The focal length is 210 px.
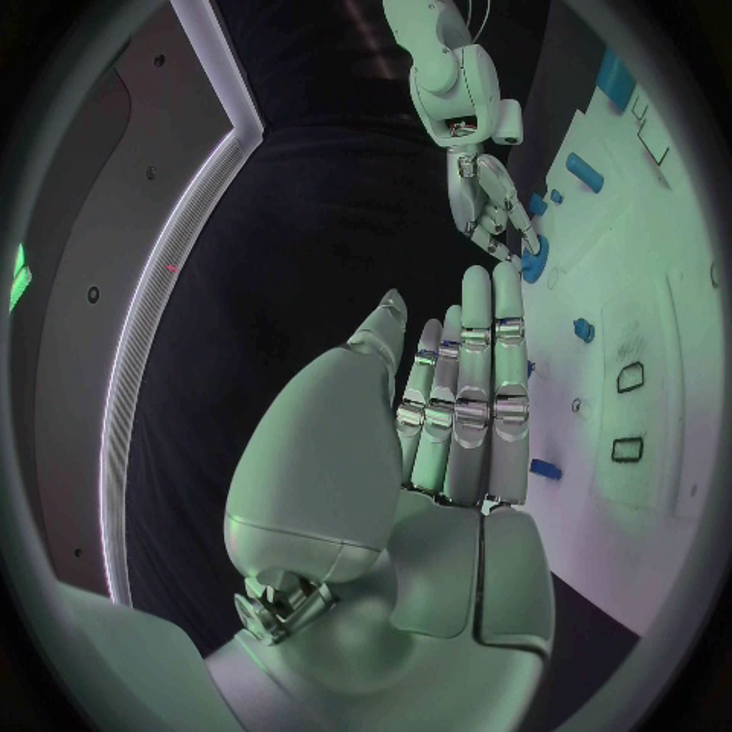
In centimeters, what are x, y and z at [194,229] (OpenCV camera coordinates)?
(-103.0, -65.3, 86.8)

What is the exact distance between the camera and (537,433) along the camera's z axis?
17.3 centimetres

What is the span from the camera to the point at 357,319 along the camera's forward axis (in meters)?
0.675

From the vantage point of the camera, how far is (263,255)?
768 mm

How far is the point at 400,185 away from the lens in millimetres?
760

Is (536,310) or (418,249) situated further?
(418,249)

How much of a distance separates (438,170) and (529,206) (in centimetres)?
76.2

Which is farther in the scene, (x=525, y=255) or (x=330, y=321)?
(x=330, y=321)

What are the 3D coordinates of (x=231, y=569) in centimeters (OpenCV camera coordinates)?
(-52.7, 62.0, 54.6)

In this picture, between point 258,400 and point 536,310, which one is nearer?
point 536,310

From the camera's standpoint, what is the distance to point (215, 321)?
743mm

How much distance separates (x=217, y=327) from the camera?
0.736 metres

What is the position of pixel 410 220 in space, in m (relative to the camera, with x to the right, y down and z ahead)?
(0.163, -0.456, 0.725)

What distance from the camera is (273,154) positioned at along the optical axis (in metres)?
0.930

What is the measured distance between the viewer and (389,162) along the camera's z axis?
0.792 metres

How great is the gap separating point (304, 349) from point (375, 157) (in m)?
0.804

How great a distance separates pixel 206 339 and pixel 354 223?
2.399 feet

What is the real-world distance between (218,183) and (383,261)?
121.2cm

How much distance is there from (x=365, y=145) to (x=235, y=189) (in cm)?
78.1

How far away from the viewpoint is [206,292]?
0.784 metres

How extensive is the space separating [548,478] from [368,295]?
634mm
